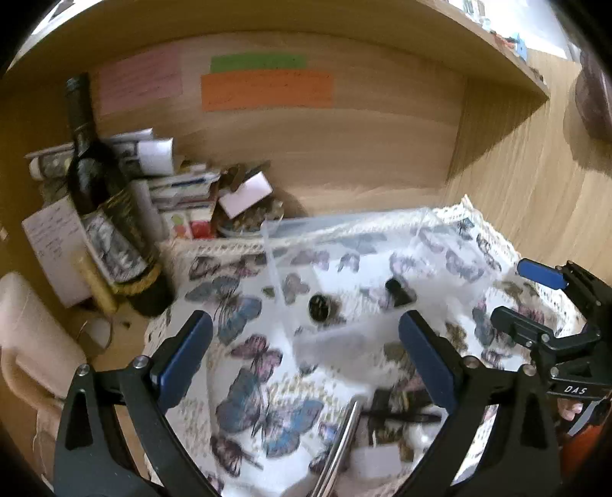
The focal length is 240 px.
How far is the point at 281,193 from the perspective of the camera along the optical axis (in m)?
0.409

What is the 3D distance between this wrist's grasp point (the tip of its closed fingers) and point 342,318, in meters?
0.145

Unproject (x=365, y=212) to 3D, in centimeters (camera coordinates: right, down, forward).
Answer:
(12.5, -7.4, 48.5)

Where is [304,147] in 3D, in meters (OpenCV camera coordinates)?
(-0.003, -0.167, 0.370)

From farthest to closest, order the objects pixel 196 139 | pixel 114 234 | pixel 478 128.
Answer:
pixel 478 128 → pixel 196 139 → pixel 114 234

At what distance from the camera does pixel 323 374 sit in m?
0.206

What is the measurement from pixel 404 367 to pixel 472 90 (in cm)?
54.2

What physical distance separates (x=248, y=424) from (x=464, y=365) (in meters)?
0.186

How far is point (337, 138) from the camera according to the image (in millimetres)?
374

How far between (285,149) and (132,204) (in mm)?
253

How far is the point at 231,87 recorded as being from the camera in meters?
0.276

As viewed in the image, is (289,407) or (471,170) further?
(471,170)

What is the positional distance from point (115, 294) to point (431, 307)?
1.420 feet

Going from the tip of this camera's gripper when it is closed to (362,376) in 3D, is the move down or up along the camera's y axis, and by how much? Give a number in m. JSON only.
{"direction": "down", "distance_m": 0.094}

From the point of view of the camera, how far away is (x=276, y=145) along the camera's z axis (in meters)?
0.355

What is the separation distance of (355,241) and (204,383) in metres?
0.299

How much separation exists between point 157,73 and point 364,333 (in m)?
0.427

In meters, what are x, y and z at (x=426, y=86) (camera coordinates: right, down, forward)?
(0.235, -0.314, 0.335)

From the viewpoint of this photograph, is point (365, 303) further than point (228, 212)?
No

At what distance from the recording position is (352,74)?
0.998 feet

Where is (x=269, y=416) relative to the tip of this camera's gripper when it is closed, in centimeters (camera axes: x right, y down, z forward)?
(-3.3, 11.6, 3.9)

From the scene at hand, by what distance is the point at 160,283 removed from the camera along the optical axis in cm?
24.3

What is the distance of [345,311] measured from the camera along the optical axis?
268mm

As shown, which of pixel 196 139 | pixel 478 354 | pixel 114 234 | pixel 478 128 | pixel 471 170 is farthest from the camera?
pixel 471 170

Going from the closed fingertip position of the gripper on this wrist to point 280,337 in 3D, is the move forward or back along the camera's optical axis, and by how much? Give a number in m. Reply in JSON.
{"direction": "forward", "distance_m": 0.106}

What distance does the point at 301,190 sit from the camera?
418mm

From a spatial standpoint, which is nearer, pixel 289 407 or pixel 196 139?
pixel 289 407
